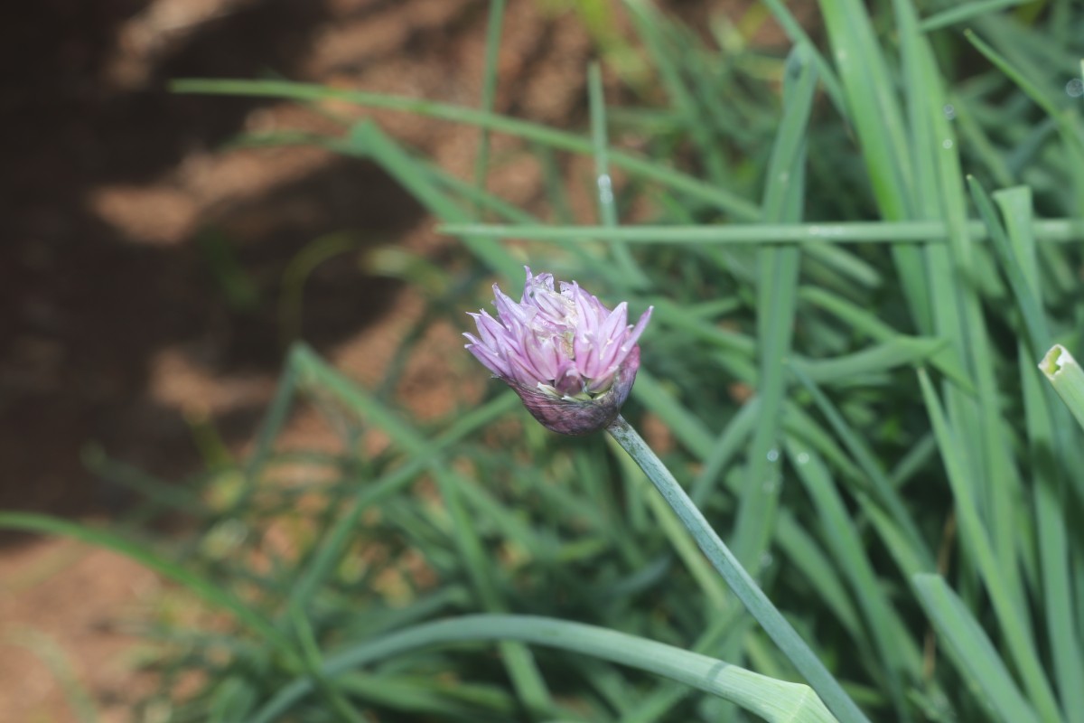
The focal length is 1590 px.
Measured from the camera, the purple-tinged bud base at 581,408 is 234 mm away.
